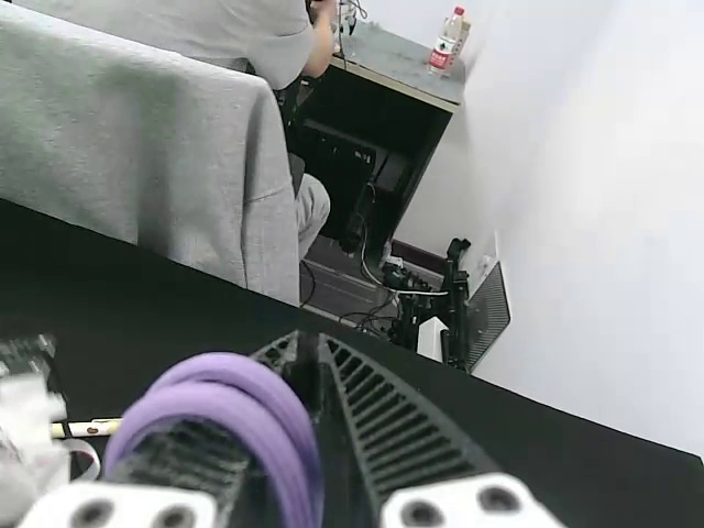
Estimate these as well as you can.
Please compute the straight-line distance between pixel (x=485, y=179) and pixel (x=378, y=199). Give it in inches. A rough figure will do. 15 inches
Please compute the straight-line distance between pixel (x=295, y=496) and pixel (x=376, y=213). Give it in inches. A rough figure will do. 72 inches
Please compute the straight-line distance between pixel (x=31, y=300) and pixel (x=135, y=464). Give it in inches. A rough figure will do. 19 inches
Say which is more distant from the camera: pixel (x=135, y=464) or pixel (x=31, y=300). pixel (x=31, y=300)
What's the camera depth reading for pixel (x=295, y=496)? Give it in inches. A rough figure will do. 4 inches
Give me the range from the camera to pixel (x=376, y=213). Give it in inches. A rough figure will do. 75 inches
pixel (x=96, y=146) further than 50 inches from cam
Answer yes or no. no
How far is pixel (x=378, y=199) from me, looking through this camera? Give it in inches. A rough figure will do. 74 inches
